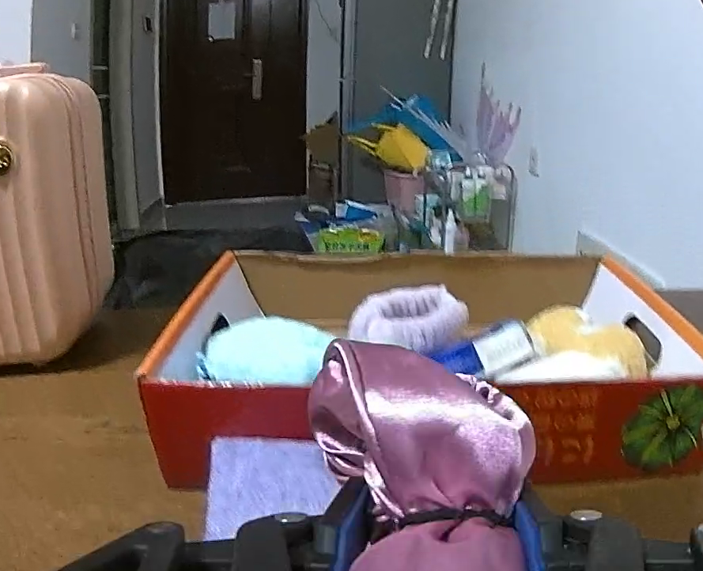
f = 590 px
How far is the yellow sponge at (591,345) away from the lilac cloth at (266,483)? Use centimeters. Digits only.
21.9
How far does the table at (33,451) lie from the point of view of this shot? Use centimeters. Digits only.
34.4
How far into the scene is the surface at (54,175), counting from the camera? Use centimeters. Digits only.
40.9
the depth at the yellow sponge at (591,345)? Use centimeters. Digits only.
35.1
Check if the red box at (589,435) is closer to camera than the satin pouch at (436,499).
No.
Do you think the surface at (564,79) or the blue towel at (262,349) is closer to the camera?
blue towel at (262,349)
